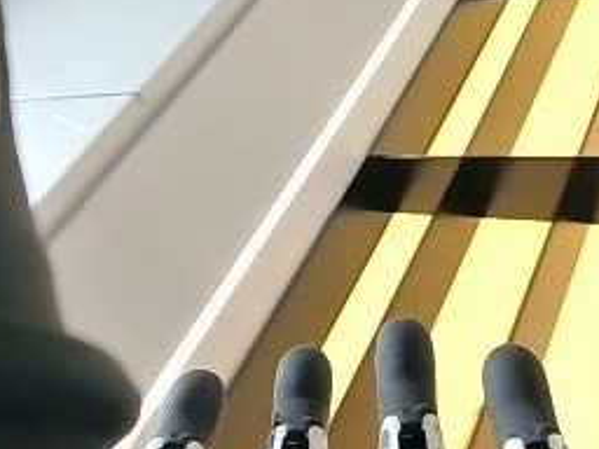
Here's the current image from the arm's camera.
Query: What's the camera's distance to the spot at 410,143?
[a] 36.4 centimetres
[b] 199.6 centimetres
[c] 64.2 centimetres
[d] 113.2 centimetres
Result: d
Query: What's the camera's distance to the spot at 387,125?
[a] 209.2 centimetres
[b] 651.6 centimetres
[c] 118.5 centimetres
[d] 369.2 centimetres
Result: c
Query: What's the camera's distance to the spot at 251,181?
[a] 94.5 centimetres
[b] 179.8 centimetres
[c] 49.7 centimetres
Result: a
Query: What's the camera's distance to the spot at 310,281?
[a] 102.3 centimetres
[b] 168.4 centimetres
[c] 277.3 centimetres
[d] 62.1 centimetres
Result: a
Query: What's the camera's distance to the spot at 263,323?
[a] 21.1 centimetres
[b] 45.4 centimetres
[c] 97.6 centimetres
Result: c
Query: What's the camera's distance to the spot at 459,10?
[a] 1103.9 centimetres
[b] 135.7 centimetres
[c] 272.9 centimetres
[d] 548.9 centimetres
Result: b
